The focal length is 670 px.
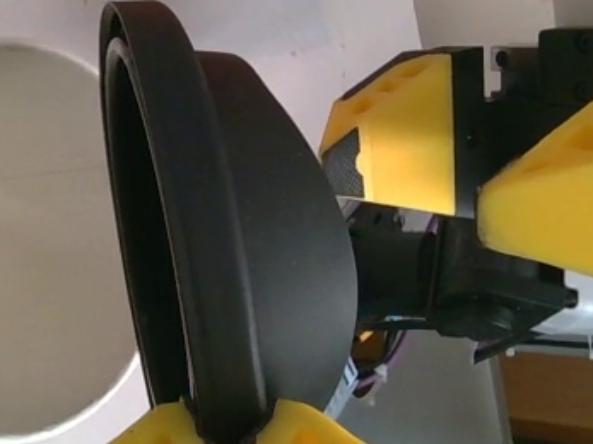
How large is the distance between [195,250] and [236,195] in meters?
0.014

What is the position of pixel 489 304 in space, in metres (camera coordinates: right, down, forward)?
(0.117, 0.051, 0.429)

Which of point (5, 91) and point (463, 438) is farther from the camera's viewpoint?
point (463, 438)

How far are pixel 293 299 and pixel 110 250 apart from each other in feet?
0.342

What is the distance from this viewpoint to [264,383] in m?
0.079

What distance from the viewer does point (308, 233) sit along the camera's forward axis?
0.307ft

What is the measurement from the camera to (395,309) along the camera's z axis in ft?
1.586

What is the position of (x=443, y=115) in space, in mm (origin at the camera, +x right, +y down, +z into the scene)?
(49, -36, 233)

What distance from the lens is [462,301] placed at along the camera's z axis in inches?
17.20

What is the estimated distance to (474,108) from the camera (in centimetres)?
23.9

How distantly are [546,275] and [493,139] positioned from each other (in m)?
0.208

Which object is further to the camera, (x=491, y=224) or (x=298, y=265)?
(x=491, y=224)

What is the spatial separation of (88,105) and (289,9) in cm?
32.1

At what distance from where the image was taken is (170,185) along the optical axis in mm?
79

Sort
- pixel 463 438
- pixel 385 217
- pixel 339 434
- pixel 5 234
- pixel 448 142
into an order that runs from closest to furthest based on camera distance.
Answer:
1. pixel 339 434
2. pixel 5 234
3. pixel 448 142
4. pixel 385 217
5. pixel 463 438

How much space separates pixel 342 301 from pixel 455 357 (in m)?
0.688

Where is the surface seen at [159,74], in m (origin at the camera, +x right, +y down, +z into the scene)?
(-0.018, -0.019, 0.086)

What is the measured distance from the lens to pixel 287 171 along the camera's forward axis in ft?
0.309

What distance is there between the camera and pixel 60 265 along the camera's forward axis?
0.188m

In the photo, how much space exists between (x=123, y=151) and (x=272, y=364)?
0.229 ft

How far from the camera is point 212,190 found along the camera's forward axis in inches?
3.07

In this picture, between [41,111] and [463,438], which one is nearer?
[41,111]

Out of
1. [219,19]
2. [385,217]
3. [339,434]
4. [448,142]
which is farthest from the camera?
[385,217]
